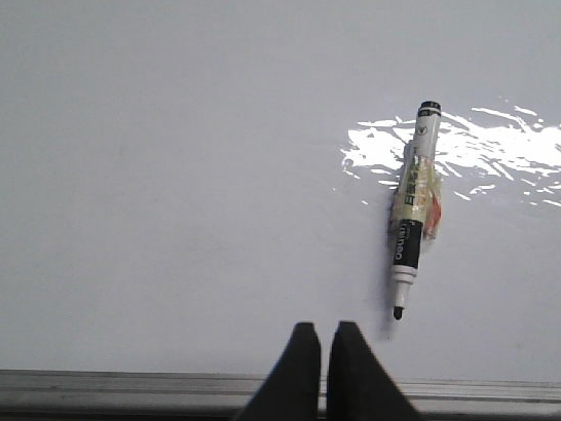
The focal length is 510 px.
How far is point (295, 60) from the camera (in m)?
0.363
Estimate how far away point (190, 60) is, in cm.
35.9
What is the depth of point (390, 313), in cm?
30.0
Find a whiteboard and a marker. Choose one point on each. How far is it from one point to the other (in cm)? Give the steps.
Whiteboard: pixel (199, 142), depth ≈ 33.5 cm
Marker: pixel (416, 208), depth ≈ 29.7 cm
Gap in the image plane ≈ 14.4 cm
Depth gap = 33.5 − 29.7 = 3.8 cm
Distance = √(gap in the image plane² + depth gap²) = √(14.4² + 3.8²) = 14.9 cm
